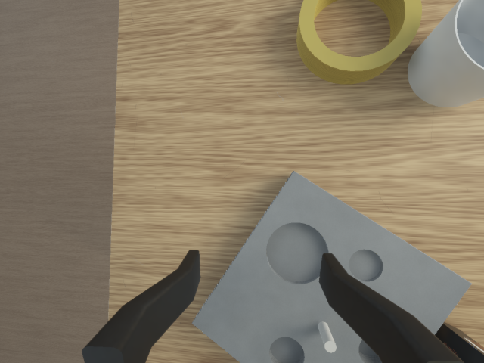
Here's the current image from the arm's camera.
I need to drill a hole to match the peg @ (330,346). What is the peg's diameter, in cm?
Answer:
0.8
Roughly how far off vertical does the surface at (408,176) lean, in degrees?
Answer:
90
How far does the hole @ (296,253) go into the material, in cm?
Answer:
0.6
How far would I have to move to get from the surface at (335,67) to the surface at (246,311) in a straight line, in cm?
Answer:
23.1
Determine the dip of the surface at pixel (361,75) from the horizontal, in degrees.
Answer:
90
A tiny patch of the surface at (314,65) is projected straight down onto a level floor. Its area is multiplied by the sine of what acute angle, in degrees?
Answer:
0
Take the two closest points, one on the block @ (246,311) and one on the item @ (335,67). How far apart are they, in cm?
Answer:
9.8
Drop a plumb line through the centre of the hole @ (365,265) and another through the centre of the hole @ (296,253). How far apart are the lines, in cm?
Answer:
5.7
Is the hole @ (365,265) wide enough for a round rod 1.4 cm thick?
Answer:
Yes.
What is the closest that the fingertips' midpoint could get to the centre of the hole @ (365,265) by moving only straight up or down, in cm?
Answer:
8.6
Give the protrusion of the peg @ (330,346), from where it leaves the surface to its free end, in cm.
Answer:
2.4
